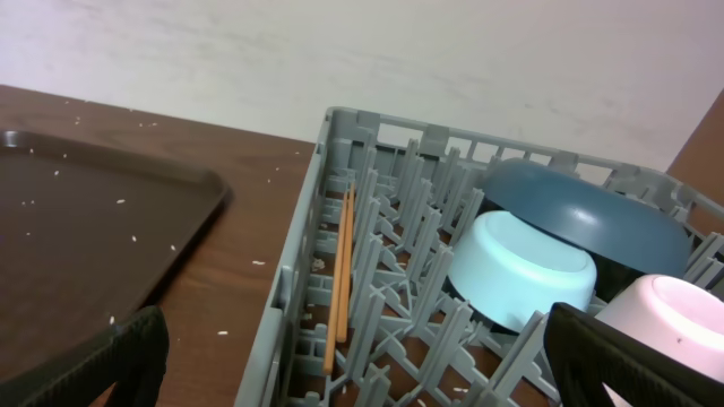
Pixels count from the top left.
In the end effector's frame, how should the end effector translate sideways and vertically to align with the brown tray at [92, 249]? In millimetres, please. 234 left; 99 down
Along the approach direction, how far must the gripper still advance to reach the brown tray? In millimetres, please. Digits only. 199
